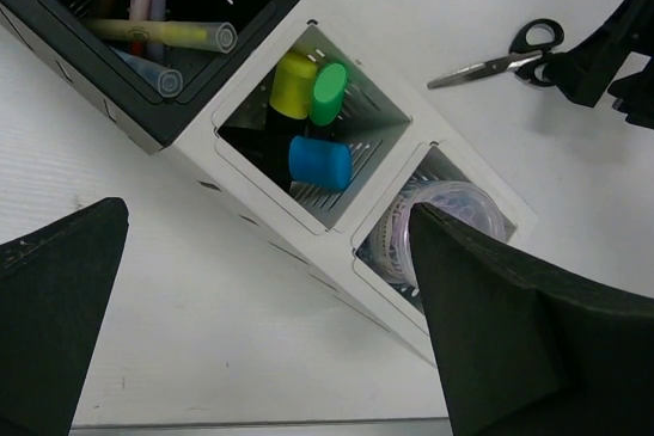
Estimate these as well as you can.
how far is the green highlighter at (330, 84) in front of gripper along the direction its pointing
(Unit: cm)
10 centimetres
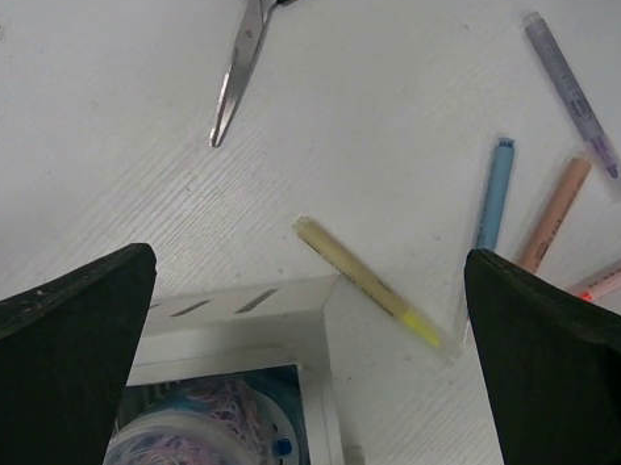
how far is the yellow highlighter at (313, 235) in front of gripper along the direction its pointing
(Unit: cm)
9 centimetres
